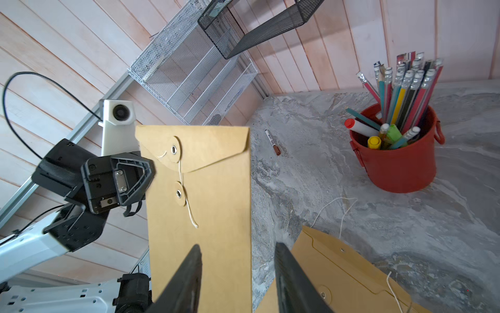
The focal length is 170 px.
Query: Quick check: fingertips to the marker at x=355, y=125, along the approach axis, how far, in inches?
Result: 8.1
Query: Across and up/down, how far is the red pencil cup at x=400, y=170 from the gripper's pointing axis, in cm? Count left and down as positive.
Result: (-23.8, 4.8)
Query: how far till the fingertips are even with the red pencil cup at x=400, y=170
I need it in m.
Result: 0.163
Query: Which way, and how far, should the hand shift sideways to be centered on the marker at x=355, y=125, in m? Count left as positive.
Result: -0.181
